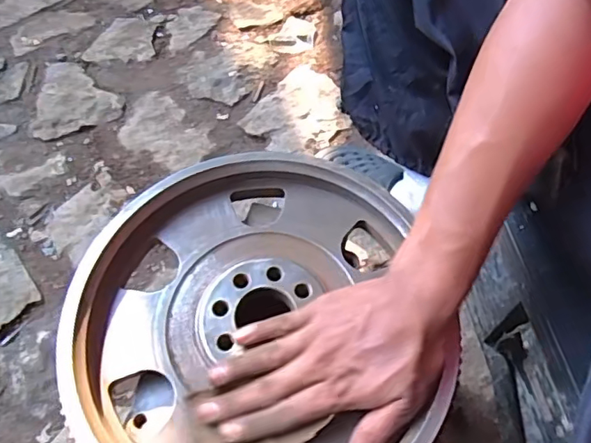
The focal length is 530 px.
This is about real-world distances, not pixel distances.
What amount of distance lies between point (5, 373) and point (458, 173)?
2.167 feet

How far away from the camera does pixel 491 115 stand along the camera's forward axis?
349 millimetres

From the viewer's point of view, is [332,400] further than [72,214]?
No

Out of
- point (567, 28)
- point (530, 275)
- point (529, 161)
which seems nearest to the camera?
point (567, 28)

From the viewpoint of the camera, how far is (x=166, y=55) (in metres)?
1.011

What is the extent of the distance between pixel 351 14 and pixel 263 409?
1.362 ft

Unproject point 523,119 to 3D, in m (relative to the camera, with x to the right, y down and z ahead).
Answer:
(0.150, -0.068, 0.339)

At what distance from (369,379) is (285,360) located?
0.068 metres

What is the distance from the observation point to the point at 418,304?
390 millimetres

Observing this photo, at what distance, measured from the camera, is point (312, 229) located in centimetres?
50.8

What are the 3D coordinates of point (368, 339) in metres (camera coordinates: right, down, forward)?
(0.055, 0.084, 0.401)

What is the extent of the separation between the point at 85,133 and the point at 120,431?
0.639m

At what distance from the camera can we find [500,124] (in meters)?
0.346

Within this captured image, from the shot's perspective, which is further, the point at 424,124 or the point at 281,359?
the point at 424,124

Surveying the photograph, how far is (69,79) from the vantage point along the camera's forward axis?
3.250 ft

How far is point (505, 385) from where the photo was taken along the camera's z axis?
624 mm

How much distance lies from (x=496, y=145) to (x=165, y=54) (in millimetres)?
815

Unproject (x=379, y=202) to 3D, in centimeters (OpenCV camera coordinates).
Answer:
(7.9, -2.0, 49.4)

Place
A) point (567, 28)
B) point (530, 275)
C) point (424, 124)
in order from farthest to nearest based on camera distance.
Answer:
point (424, 124) > point (530, 275) > point (567, 28)

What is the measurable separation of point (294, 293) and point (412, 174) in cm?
25.6

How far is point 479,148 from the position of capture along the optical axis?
35.6cm

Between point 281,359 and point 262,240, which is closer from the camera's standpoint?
point 281,359

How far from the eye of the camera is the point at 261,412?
0.413 m
